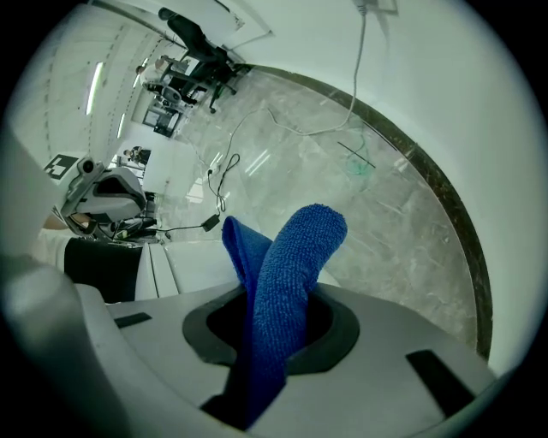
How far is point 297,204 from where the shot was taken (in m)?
0.505

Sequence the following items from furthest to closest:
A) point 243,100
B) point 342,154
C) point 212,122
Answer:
point 212,122 → point 243,100 → point 342,154

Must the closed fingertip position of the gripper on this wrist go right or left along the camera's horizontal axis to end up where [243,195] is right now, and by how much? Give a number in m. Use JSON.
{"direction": "left", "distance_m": 0.164}

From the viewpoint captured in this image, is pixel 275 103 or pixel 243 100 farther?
pixel 243 100

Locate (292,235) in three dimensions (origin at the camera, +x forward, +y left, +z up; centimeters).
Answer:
(8.3, -1.2, -1.2)

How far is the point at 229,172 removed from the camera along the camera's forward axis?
0.842m

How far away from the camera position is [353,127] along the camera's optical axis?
388 millimetres

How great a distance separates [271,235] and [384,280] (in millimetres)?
445

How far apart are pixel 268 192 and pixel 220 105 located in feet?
4.992

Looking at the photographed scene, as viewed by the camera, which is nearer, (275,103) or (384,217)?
(384,217)

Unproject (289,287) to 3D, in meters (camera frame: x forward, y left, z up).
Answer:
(0.063, -0.008, -0.037)

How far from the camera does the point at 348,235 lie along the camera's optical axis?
38.1cm

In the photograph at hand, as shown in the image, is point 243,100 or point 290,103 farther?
point 243,100

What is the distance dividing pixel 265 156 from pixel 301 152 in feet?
0.710

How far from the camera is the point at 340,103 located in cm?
41.2

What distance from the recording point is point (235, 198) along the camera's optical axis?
75.9 cm

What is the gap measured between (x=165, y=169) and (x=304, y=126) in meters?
3.302

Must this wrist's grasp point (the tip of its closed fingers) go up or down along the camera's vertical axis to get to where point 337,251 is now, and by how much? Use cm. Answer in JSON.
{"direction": "down", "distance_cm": 6.3}

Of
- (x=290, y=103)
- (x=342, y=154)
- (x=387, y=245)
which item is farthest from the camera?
(x=290, y=103)

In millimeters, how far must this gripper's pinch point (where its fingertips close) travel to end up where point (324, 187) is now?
421

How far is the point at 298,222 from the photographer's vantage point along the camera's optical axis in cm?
8.9

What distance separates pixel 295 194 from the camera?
0.514 m

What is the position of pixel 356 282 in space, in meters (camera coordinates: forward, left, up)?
(0.345, -0.263, -0.210)

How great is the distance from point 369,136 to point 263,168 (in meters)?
0.489

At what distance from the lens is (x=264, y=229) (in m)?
0.593

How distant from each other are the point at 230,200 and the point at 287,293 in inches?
31.00

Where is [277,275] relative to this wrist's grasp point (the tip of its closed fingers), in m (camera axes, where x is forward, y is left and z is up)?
(-0.039, -0.009, 0.021)
